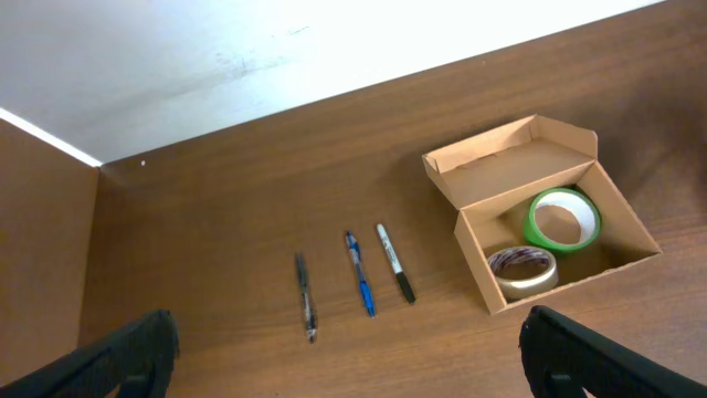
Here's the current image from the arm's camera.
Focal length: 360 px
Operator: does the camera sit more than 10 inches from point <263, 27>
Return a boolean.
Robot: True
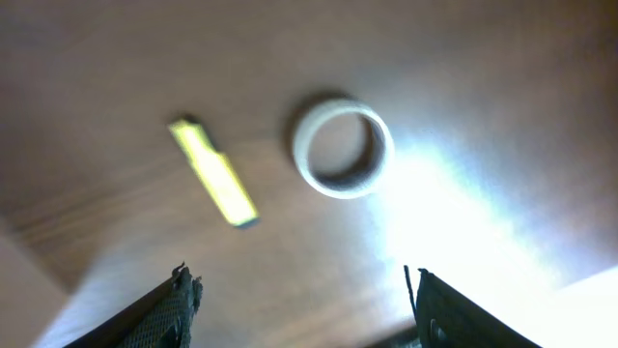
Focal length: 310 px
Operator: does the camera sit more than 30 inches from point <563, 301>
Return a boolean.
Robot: False
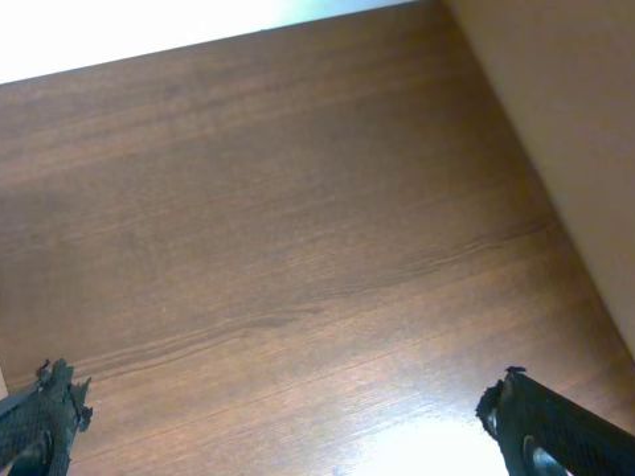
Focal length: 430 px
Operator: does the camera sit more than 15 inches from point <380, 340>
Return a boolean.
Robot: True
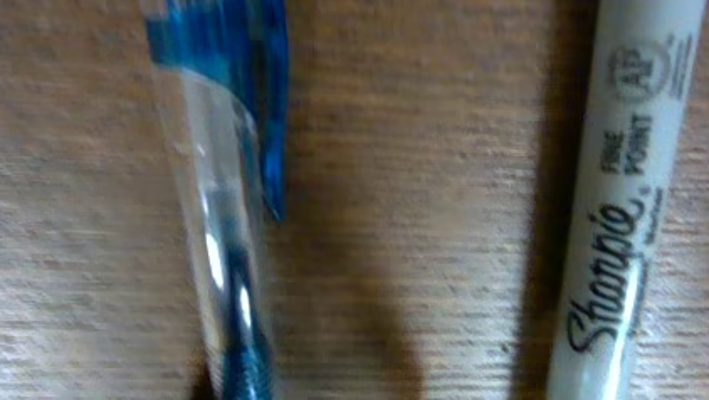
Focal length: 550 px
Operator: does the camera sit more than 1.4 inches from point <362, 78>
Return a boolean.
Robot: True
